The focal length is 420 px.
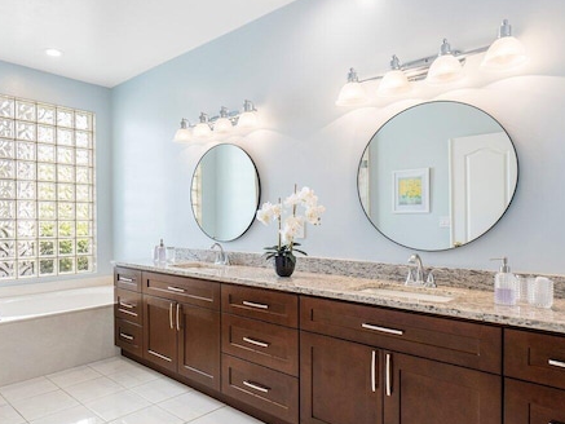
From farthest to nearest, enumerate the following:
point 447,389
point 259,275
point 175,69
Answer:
point 175,69 → point 259,275 → point 447,389

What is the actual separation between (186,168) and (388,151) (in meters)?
1.91

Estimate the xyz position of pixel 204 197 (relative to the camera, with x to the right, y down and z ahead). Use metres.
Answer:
(-0.68, -0.13, 3.56)

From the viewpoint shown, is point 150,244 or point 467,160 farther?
point 150,244

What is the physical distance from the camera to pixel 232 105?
11.0ft

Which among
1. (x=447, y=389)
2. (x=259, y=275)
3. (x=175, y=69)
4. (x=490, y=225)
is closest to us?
(x=447, y=389)

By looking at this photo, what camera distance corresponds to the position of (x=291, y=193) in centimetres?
300

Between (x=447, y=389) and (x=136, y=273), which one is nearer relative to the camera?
(x=447, y=389)

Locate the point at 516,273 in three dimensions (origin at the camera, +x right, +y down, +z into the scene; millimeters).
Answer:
(1111, 300, 2153)

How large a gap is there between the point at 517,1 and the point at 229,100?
6.40ft

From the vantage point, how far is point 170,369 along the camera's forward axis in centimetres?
295

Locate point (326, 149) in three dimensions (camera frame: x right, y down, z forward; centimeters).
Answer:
(28, -41, 281)

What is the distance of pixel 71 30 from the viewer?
10.4ft

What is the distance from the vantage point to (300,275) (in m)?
2.70

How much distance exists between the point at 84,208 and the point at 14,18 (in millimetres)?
1989

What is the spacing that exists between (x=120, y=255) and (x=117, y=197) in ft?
2.15

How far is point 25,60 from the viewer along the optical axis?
145 inches

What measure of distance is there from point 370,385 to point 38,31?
346 cm

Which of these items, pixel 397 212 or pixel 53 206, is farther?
pixel 53 206

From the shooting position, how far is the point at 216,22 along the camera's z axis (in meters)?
3.21

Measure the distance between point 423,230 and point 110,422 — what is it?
7.04ft

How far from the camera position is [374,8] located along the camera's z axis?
8.63 ft

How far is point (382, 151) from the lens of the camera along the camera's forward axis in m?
2.58
